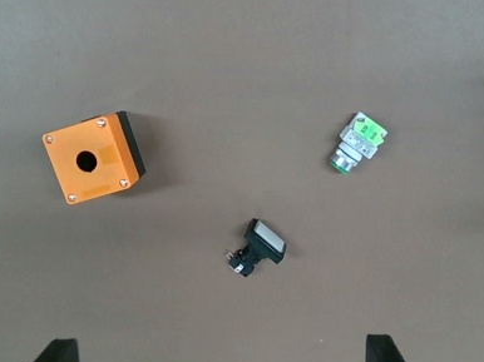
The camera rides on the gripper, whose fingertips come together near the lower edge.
Input: What's the left-right and up-down distance between where the gripper is pointing and the box @ 94,158? Measure in centimeters. Roughly is fine. Return JSON. Positive means right and up.
Output: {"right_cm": -16, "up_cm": 4}
Input: What's the approach distance from the fingertips to the box @ 94,158? Measure in centimeters. Roughly is fine. Return JSON.
Output: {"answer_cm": 34}
